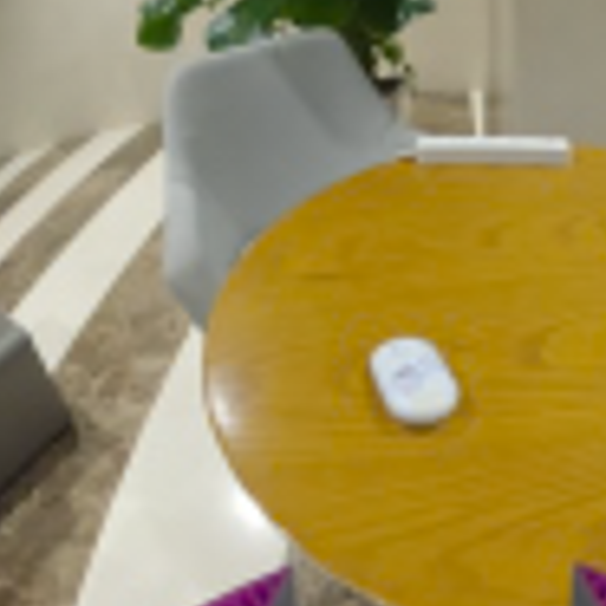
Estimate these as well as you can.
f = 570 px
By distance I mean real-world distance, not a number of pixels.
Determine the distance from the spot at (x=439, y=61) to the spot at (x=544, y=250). I'd say 3.41 m.
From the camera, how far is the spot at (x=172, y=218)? 1.17 m, roughly.
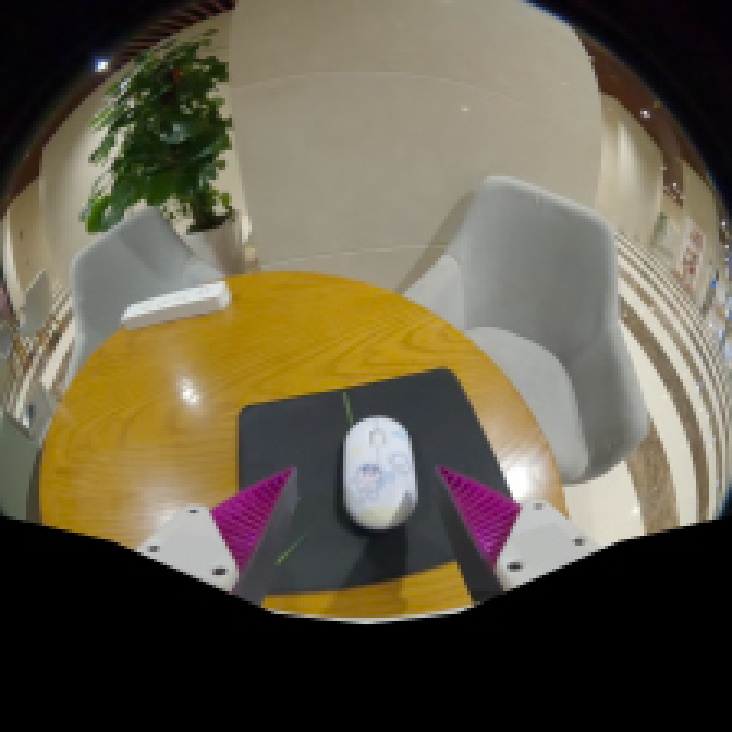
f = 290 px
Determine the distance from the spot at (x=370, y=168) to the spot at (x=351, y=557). I'd say 0.85 m.
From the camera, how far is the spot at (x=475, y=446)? 0.25 m, roughly.
